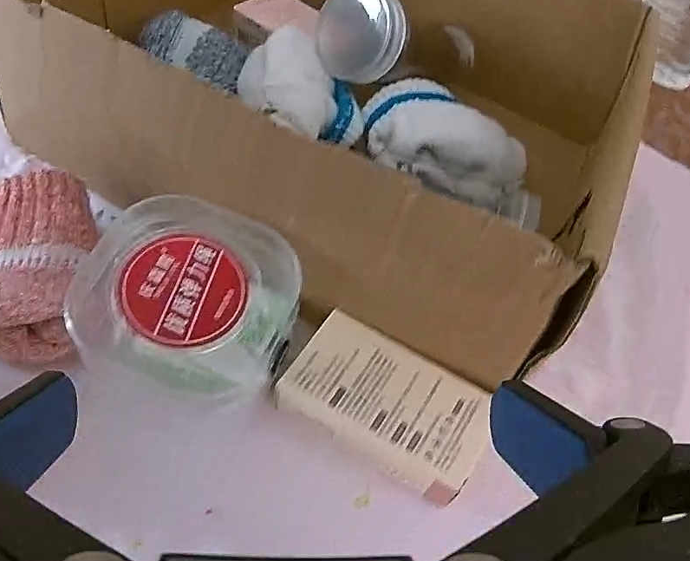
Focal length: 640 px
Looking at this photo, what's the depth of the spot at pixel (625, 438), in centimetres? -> 9.0 centimetres
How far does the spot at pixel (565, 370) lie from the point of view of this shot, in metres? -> 0.282 metres
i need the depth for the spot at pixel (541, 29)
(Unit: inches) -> 13.6 inches
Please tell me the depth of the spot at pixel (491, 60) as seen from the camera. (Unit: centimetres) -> 37.7 centimetres
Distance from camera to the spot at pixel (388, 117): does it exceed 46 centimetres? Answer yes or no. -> no
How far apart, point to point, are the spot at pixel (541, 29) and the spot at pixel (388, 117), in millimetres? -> 117 millimetres
